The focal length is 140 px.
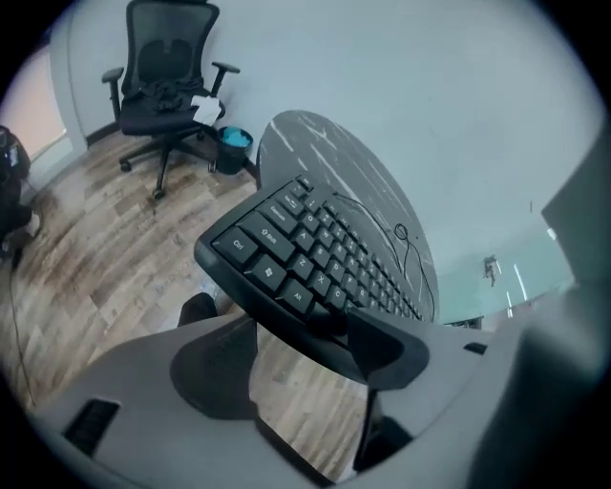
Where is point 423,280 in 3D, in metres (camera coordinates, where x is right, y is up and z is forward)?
(0.352, -0.114, 0.348)

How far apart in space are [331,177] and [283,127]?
0.131m

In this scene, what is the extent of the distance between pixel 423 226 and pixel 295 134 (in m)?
0.860

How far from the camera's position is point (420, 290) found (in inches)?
12.01

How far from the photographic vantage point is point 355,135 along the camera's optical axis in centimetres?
58.9

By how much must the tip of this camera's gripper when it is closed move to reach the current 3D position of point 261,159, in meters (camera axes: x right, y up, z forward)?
(-0.061, 0.154, 0.049)

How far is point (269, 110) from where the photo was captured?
691mm

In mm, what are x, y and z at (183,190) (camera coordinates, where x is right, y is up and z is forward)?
(-766, 328, 732)

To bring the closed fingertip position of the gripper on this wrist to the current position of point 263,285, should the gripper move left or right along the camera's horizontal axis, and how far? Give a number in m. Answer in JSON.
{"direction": "left", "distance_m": 0.030}

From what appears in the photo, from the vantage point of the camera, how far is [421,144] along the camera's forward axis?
47.6cm

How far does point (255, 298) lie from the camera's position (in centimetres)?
7.4

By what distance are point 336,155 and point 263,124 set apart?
2.694 feet

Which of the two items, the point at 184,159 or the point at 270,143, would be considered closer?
the point at 270,143

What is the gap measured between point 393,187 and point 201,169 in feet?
3.917

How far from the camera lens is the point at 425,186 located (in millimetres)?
581

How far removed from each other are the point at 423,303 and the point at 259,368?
82.1 centimetres

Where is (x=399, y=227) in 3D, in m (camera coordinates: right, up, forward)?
(0.267, 0.040, 0.361)

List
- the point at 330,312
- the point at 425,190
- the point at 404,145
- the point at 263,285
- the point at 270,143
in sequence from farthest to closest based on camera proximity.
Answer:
the point at 425,190 → the point at 404,145 → the point at 270,143 → the point at 330,312 → the point at 263,285

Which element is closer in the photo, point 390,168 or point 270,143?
point 270,143

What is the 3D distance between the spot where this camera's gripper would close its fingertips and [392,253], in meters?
0.240

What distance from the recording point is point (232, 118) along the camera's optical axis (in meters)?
0.809

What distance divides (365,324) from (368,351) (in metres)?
0.017

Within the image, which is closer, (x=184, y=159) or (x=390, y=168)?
(x=390, y=168)

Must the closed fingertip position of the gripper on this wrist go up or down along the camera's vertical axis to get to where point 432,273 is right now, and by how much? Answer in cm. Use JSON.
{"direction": "down", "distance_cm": 7.6}

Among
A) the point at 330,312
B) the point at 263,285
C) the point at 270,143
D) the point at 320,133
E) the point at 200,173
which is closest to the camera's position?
the point at 263,285

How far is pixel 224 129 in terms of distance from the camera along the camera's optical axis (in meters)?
0.789

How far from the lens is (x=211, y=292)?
2.017 feet
